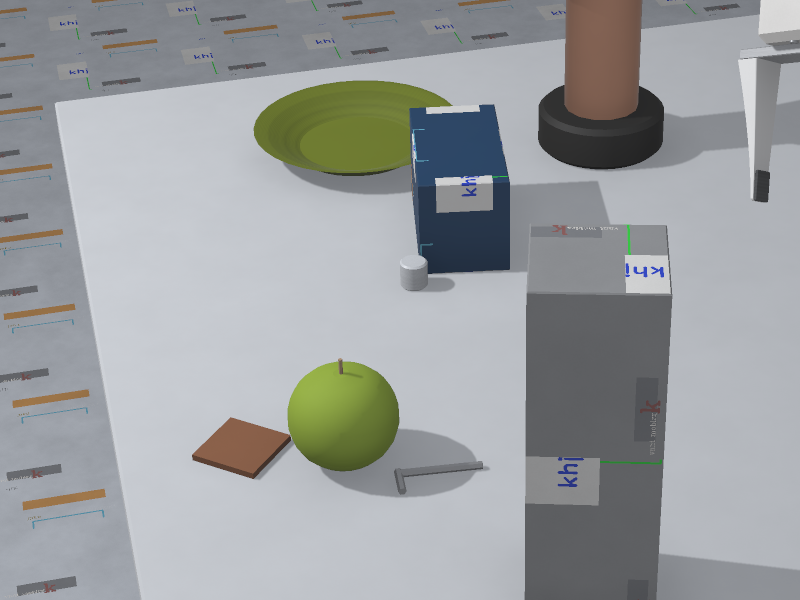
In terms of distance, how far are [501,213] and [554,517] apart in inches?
15.28

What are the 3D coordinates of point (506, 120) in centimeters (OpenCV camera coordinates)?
(8.9, -15.0, 157.8)

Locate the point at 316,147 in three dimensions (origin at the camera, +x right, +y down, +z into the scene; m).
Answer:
(-0.068, -0.124, 1.538)

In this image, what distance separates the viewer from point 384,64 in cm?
168.0

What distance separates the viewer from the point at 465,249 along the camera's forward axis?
1360 mm

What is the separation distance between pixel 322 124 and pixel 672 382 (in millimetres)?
457

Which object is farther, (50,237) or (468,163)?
(50,237)

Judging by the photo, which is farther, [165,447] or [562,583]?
[165,447]

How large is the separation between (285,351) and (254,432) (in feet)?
0.331

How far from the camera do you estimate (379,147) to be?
153.4 centimetres

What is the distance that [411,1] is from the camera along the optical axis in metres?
4.001

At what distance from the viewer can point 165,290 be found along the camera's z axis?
4.467 feet

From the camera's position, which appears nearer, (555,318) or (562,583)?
(555,318)

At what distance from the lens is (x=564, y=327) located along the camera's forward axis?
3.075 ft

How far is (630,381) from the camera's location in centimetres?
95.1

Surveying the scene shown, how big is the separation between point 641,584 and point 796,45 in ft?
1.023

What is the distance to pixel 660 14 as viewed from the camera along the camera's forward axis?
390.2cm
